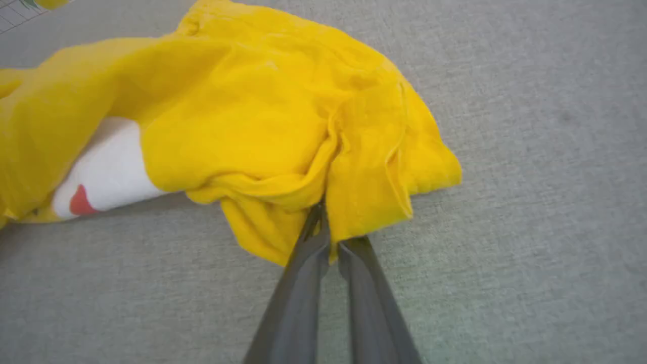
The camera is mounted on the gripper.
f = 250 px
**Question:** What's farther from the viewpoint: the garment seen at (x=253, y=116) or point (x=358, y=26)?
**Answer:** point (x=358, y=26)

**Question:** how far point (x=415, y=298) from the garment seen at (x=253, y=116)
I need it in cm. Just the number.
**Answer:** 9.3

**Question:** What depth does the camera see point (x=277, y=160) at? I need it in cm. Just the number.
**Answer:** 9.2

